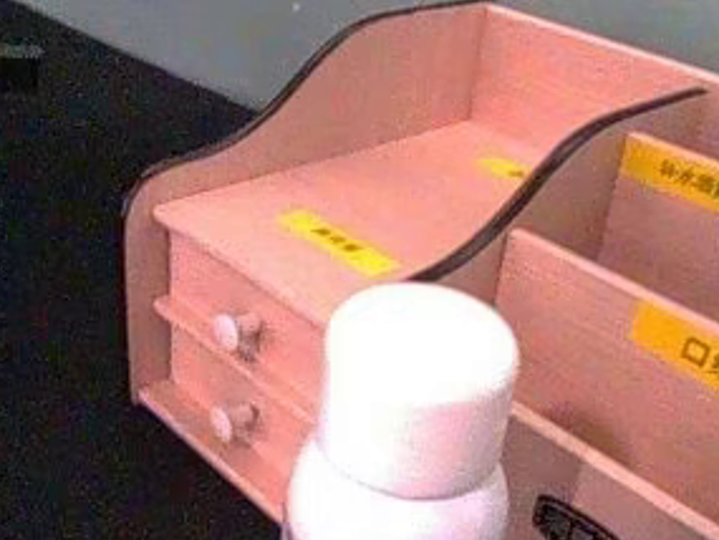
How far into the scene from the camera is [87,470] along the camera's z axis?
34.7cm

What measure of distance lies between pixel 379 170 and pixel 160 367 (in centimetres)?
11.6

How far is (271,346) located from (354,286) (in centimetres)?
3.6

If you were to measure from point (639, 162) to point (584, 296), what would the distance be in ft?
0.221

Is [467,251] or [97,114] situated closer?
[467,251]

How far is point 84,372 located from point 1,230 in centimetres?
13.6

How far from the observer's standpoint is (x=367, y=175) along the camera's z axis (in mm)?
391

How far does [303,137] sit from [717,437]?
7.52 inches

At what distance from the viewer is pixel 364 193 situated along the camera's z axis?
1.234 feet

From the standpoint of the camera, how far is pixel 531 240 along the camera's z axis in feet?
1.005

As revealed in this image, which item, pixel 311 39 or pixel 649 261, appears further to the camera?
pixel 311 39

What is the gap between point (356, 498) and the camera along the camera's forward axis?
0.178 metres

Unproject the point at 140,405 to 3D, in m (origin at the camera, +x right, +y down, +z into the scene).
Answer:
(-0.086, 0.053, 0.383)

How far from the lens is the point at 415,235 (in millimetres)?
350

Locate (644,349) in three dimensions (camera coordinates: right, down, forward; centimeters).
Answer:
(8.1, 2.3, 28.6)

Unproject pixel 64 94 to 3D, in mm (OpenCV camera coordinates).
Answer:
(-202, -120, 673)

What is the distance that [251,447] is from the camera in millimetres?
353

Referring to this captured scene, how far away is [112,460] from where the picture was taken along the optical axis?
35.4 cm

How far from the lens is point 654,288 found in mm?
349

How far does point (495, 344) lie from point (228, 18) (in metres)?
0.548

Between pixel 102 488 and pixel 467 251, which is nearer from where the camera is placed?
pixel 467 251

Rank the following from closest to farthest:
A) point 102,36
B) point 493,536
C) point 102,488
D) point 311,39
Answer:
point 493,536, point 102,488, point 311,39, point 102,36

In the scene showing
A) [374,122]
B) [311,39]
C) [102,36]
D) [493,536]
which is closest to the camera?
[493,536]
